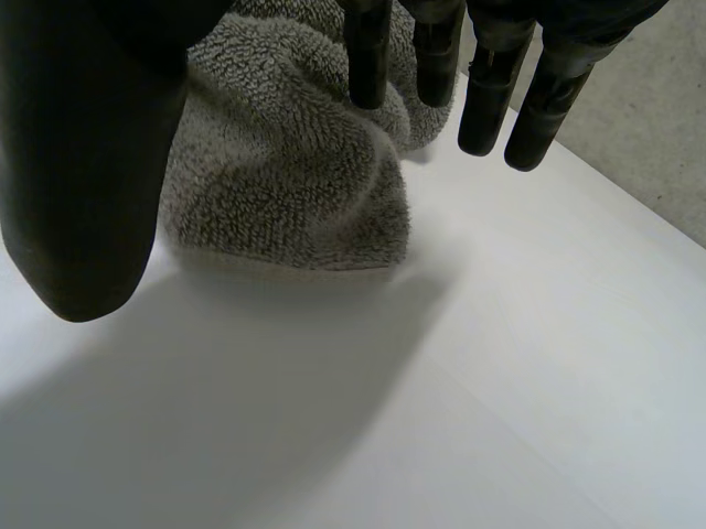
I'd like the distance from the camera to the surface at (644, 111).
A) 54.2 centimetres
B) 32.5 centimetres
A)
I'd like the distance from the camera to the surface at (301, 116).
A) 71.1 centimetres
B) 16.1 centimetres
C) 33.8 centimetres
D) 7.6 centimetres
B)
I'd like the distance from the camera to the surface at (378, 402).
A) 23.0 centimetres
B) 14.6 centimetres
B)
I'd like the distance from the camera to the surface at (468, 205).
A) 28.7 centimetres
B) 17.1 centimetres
A)
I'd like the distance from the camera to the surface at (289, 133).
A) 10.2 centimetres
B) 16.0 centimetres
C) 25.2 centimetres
B)
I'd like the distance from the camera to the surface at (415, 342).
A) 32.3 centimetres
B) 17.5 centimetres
B)
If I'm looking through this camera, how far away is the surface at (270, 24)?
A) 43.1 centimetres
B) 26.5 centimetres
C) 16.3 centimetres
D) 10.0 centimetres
C)
